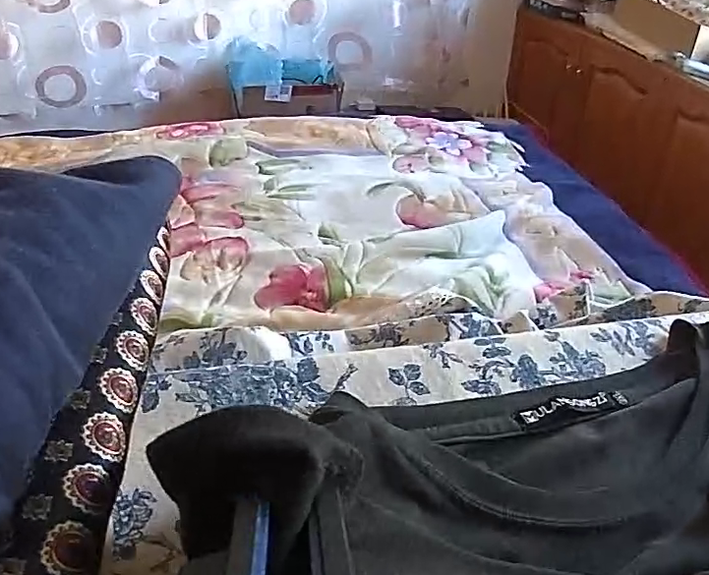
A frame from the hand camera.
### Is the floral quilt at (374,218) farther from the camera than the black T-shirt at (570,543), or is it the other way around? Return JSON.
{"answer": "floral quilt"}

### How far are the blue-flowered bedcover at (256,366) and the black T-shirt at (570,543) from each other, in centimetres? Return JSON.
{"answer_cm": 15.3}

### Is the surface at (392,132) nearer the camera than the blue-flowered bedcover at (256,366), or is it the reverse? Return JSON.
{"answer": "blue-flowered bedcover at (256,366)"}

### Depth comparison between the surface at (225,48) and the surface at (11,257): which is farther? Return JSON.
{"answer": "surface at (225,48)"}

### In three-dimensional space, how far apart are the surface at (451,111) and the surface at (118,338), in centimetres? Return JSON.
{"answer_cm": 206.2}

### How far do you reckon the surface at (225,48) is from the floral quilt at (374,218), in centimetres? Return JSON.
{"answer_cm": 111.6}

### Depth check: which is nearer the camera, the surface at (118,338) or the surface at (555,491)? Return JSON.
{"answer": "surface at (118,338)"}

